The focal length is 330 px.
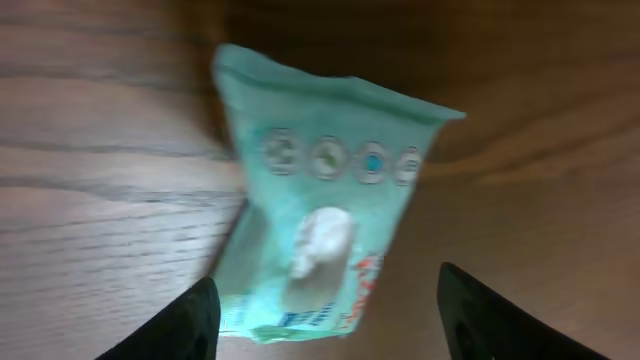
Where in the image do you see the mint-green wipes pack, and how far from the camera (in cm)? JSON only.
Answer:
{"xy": [320, 220], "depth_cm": 10.6}

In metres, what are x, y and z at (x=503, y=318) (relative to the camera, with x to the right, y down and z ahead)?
(0.037, 0.028, 0.063)

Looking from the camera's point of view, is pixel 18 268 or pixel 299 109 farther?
pixel 18 268

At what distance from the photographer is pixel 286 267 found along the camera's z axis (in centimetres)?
11.2

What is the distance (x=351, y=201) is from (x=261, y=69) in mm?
50

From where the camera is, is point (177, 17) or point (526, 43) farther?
point (526, 43)

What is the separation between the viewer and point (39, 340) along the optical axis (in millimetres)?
142

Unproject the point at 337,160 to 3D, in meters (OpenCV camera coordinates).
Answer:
(0.006, -0.006, 0.102)

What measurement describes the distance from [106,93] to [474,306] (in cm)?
12.5

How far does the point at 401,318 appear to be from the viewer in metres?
0.201

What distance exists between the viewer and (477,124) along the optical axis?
5.97 inches

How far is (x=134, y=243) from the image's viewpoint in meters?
0.134

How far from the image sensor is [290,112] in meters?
0.098

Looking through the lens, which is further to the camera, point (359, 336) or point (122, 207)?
point (359, 336)

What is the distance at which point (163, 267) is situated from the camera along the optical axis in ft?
0.467

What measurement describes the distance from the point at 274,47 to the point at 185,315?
0.089 meters

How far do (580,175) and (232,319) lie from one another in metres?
0.203

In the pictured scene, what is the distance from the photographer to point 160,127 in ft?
0.383
